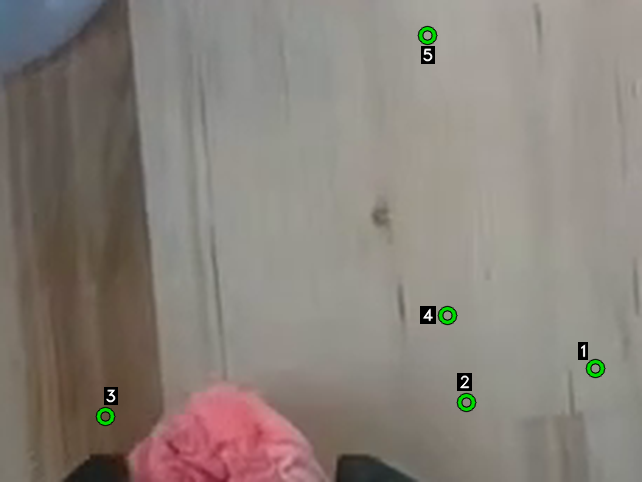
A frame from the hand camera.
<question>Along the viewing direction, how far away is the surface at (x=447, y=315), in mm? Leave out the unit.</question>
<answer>122</answer>
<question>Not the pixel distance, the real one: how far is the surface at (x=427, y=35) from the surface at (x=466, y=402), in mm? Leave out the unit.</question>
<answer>48</answer>
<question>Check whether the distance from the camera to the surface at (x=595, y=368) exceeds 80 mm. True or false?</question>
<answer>True.</answer>
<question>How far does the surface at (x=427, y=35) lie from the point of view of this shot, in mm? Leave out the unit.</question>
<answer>124</answer>
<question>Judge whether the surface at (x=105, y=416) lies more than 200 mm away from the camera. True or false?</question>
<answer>False.</answer>
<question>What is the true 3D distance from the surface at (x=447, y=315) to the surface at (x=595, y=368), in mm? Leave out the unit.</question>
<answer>22</answer>
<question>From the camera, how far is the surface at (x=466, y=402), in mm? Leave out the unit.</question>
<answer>121</answer>
